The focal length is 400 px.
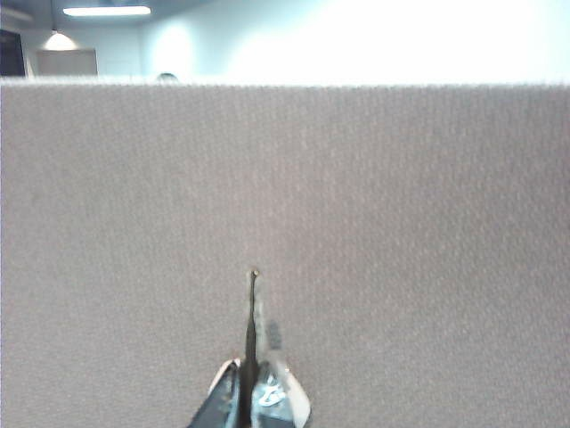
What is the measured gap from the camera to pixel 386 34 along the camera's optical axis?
93.90 inches

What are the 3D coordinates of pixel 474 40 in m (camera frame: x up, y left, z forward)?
(0.892, -0.955, 2.111)

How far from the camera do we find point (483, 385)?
0.353 ft

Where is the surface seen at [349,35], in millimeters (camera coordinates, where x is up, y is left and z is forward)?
(1100, -369, 2523)

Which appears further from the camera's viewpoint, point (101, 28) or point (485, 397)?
point (101, 28)

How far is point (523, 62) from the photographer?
1990 millimetres

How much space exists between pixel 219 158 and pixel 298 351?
5.7 cm

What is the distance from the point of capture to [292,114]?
0.328ft

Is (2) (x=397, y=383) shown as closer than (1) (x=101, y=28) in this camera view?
Yes

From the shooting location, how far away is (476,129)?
0.10 m

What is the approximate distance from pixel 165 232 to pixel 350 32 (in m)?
2.69

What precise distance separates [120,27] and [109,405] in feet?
13.97

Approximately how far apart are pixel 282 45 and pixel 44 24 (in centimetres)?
245.7

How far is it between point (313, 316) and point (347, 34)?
2698 millimetres

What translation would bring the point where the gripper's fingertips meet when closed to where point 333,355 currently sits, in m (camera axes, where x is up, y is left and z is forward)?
(-0.002, -0.021, 0.016)

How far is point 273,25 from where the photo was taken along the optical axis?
2850 millimetres

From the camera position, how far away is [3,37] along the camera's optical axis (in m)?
3.73

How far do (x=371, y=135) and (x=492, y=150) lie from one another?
28mm

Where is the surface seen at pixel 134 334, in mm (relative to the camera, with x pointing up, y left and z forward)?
(-35, 45, 118)

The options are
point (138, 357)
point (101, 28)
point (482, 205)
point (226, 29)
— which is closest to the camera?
point (482, 205)

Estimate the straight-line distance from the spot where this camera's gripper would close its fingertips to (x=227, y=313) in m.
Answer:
0.02

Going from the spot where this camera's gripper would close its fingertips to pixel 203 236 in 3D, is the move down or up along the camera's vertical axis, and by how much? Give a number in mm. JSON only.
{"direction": "up", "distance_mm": 31}

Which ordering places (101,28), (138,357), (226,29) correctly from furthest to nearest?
(101,28)
(226,29)
(138,357)

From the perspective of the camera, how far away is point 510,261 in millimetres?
100

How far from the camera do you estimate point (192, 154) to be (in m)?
0.10

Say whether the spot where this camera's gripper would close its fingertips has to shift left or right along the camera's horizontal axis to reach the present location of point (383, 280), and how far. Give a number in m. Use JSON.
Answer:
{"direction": "right", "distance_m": 0.033}
